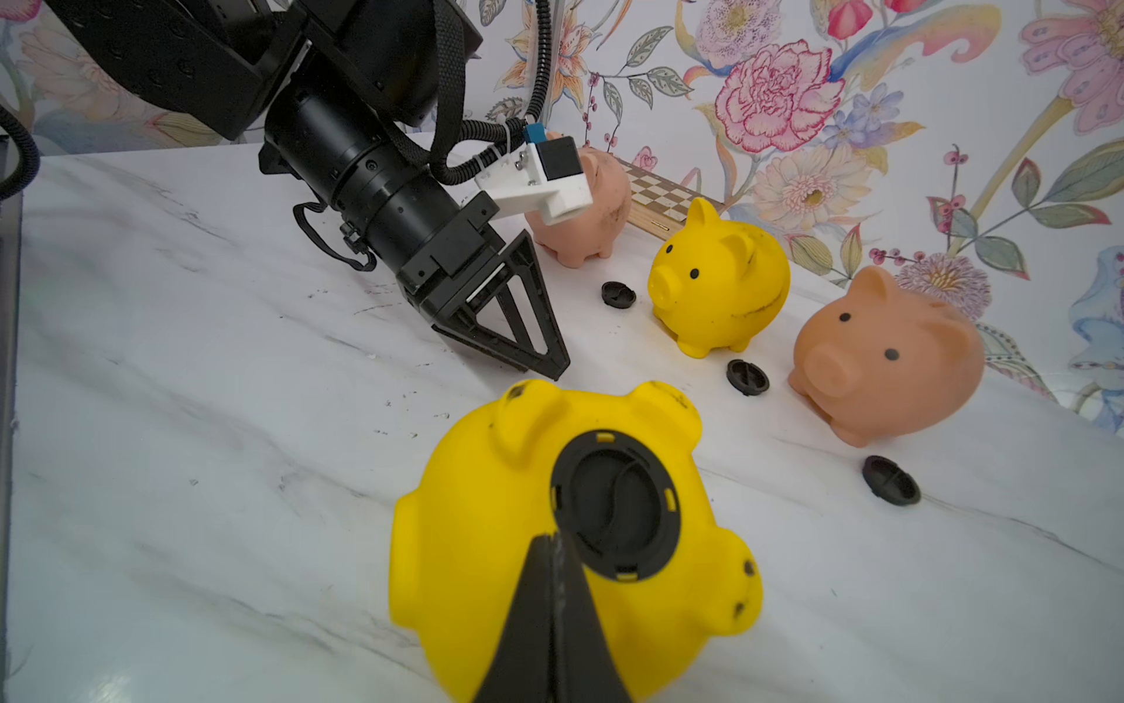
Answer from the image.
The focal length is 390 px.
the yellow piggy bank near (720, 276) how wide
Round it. Approximately 4 inches
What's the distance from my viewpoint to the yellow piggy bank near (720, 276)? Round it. Approximately 12 inches
